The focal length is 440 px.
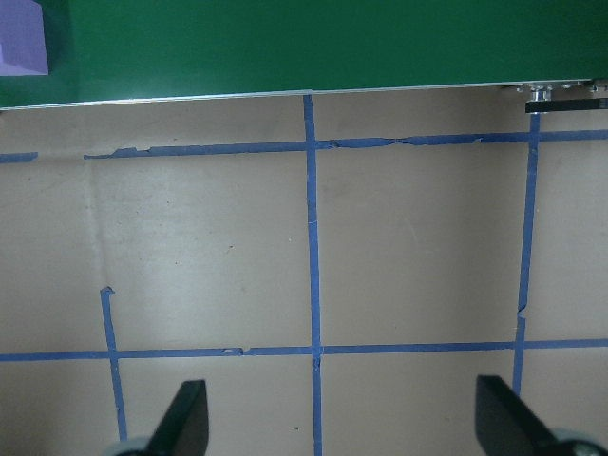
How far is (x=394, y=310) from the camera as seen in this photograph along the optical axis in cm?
51.1

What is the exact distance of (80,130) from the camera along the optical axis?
0.48m

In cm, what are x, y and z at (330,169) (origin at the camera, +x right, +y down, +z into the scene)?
(2.4, -6.3, 48.1)

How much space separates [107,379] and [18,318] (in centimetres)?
12.8

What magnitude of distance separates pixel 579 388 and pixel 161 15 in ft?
2.00

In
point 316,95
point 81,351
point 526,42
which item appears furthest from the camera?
point 81,351

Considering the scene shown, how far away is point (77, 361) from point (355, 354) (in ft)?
1.11

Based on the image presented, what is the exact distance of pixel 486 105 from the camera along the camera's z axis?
464 mm

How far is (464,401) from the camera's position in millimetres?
532

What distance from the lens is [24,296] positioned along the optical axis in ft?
1.70

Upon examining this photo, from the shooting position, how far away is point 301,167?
0.48 m

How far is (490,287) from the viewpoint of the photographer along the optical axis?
1.651ft

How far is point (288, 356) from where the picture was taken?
0.53 m

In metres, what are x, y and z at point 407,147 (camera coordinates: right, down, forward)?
(0.107, -0.086, 0.474)

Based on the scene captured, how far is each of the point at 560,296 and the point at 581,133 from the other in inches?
7.24

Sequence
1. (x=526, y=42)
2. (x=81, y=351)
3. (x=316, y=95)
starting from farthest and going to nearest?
(x=81, y=351)
(x=316, y=95)
(x=526, y=42)

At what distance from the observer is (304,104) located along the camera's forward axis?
0.47 meters

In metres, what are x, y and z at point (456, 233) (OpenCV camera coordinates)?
(0.166, 0.007, 0.492)

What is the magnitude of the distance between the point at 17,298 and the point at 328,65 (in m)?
0.45

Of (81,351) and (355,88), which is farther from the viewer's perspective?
(81,351)

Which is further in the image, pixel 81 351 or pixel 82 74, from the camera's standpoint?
pixel 81 351

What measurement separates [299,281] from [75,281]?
0.860ft

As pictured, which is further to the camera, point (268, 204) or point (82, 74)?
point (268, 204)
